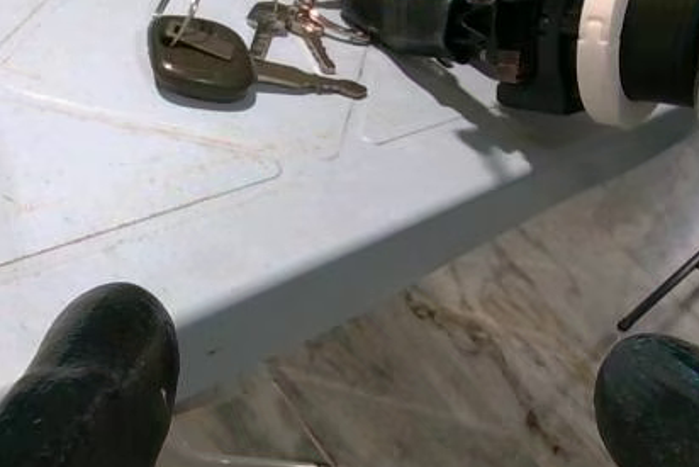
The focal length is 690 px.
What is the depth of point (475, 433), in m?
1.068
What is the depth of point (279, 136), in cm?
21.7
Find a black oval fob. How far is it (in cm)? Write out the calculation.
Position in the image: (209, 65)
Opposite edges: (150, 53), (251, 65)
Span in pixels = √((251 - 150)² + (65 - 53)²) = 102 px
True span ≈ 3.1 cm
Depth = focal length · true span / span in pixels = 690 · 3.1 / 102 = 21.0 cm
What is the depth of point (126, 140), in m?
0.193
